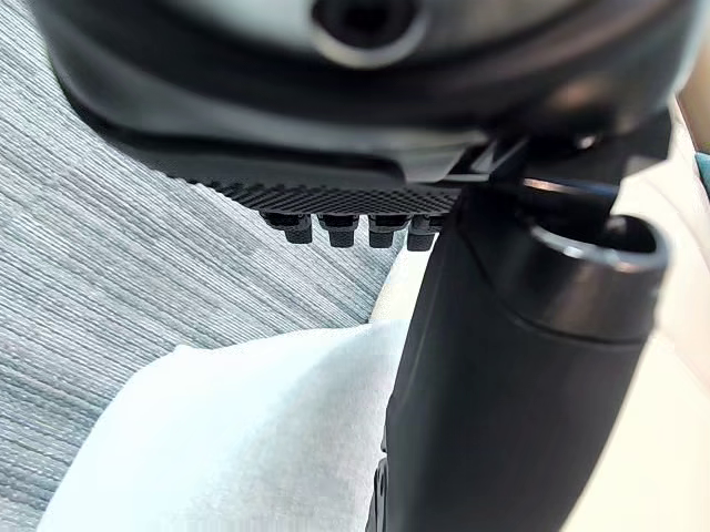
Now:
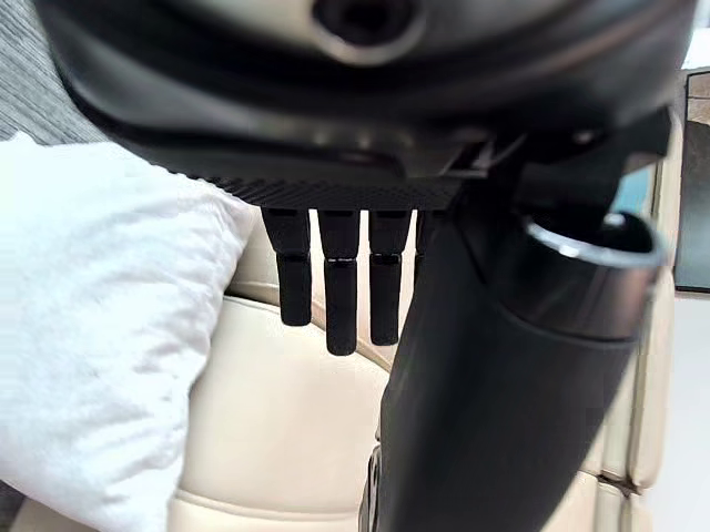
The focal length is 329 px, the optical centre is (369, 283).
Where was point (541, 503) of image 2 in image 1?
on the gripper
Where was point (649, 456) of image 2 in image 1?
out of view
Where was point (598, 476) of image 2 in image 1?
out of view
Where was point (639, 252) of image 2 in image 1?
on the gripper
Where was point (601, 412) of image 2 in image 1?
on the gripper
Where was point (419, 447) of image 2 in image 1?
on the gripper
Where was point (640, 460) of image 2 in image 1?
out of view
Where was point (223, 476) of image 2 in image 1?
out of view
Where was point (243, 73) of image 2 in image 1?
on the gripper
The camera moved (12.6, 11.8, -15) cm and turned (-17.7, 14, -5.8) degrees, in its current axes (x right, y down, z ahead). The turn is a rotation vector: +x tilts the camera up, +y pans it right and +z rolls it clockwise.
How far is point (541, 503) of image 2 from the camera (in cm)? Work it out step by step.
In image 1: it moves with the camera, so can't triangulate
Estimated depth ≈ 5.7 cm
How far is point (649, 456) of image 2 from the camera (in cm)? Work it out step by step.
In image 1: out of view, so can't triangulate
Estimated depth ≈ 75.9 cm
